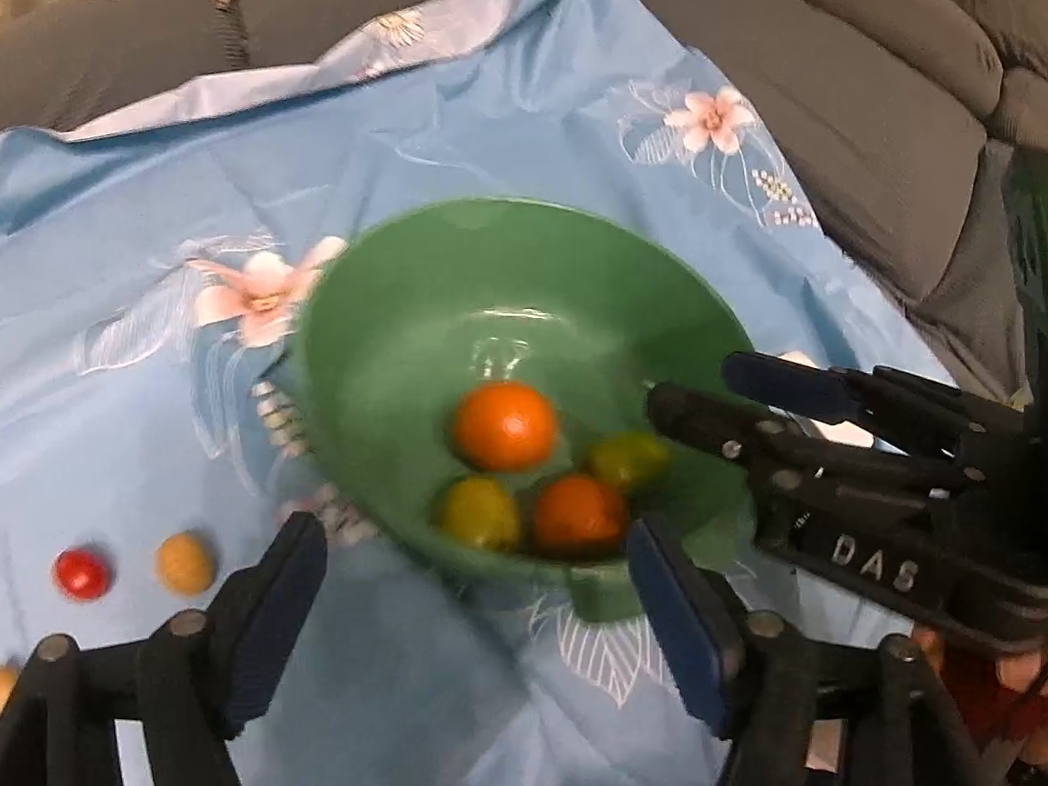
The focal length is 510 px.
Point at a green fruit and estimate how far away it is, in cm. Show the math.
Pixel: (479, 512)
Edges: (440, 507), (519, 518)
Size in the image = sqrt((519 - 440)^2 + (518 - 507)^2) = 80 px
True size: about 3.3 cm
Distance = focal length * true size / size in the image = 510 * 3.3 / 80 = 21.0 cm
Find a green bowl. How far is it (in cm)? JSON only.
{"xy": [451, 297], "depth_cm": 28.3}
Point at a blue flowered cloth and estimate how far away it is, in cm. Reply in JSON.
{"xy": [54, 328], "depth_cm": 24.7}
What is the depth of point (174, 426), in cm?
23.4
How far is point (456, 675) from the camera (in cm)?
16.1
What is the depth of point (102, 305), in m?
0.27
